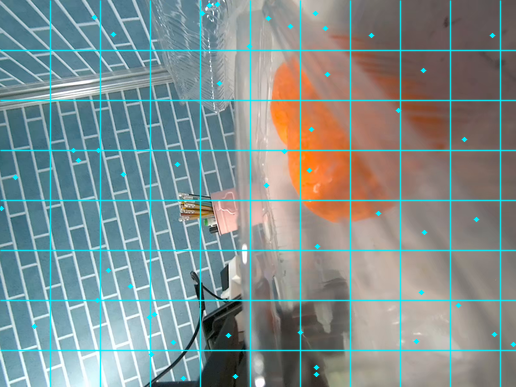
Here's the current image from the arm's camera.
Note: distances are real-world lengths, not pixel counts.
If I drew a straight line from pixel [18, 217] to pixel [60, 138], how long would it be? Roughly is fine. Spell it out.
Eight inches.
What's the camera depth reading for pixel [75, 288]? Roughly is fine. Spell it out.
Twenty-two inches.
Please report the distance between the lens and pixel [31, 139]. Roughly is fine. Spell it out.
Twenty-two inches.
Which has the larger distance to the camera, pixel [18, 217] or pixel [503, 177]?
Pixel [18, 217].
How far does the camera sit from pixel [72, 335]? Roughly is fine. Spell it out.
Twenty-one inches.
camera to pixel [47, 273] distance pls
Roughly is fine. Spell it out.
Twenty-one inches.
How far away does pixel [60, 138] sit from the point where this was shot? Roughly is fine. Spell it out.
Twenty-two inches.
